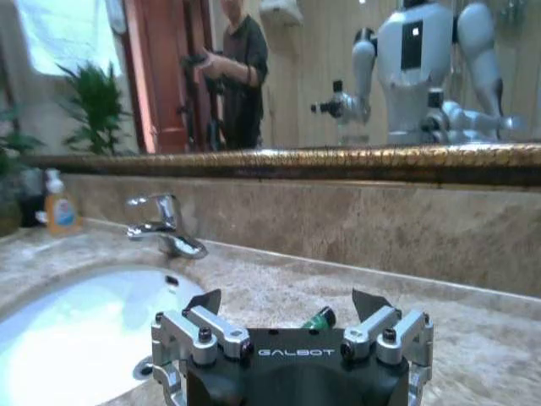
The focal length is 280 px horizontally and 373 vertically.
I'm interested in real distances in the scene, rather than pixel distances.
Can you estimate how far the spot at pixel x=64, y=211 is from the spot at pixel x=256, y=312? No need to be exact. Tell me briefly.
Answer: Roughly 818 millimeters in a straight line.
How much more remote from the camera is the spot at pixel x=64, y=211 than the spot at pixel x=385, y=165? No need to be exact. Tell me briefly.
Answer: Roughly 437 millimeters.
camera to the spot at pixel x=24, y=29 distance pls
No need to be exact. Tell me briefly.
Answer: It's roughly 1218 millimeters from the lens.
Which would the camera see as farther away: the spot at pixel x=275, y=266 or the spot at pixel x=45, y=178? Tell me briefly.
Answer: It's the spot at pixel x=45, y=178.
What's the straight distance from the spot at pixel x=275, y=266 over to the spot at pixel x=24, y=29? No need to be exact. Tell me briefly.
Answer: The distance is about 1449 millimeters.
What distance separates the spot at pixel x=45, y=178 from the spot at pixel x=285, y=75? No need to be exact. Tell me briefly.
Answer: 2296 millimeters
